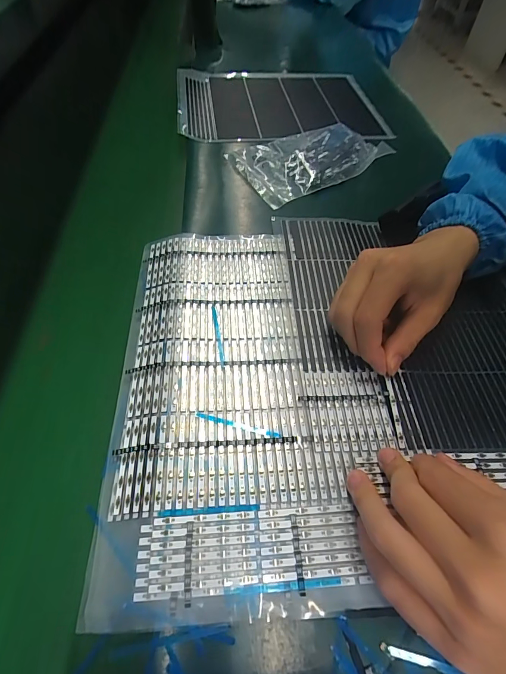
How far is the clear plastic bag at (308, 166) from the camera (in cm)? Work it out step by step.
Edges: (256, 193), (383, 142)
Real span ≈ 17.5 cm
Span in the image = √((383 − 256)² + (193 − 142)²) = 137 px
Focal length ≈ 350 px
Depth = focal length × real span ÷ span in the image = 350 × 17.5 ÷ 137 = 44.7 cm
